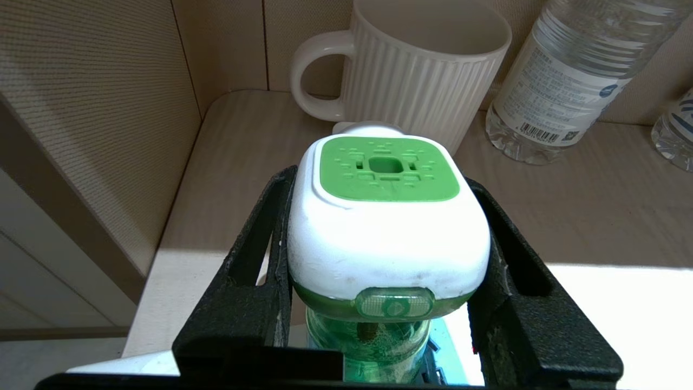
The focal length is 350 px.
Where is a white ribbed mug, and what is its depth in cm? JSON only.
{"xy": [428, 71], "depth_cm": 19.0}
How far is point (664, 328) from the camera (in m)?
0.204
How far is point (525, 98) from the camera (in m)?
0.248
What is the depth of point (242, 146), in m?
0.265
